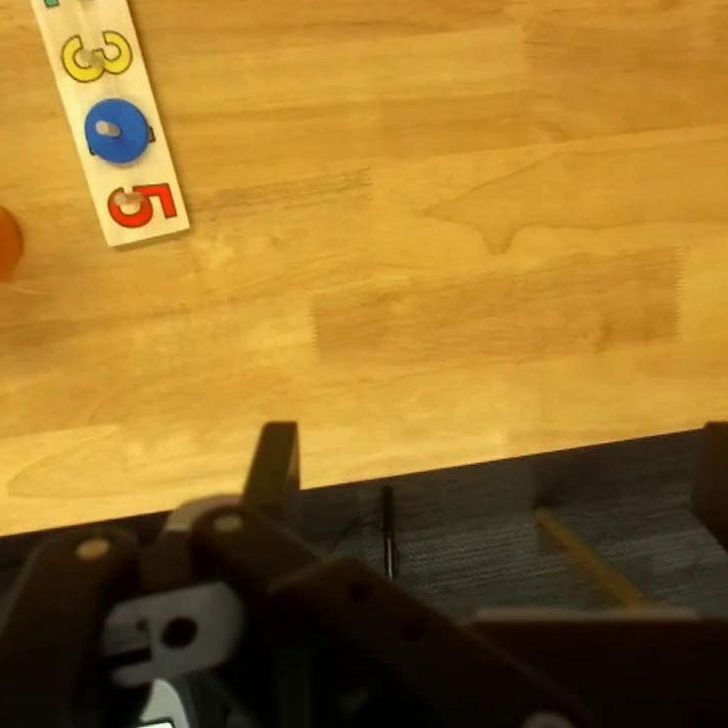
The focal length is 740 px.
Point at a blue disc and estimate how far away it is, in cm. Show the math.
Position in the image: (113, 114)
Edge pixels: (92, 108), (139, 155)
Size in the image = √((139 - 92)² + (155 - 108)²) = 66 px
Actual size ≈ 3.9 cm
Distance from the camera = focal length · actual size / size in the image = 740 · 3.9 / 66 = 43.7 cm
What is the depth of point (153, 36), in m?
0.459
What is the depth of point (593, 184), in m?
0.509
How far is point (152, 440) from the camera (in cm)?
51.8
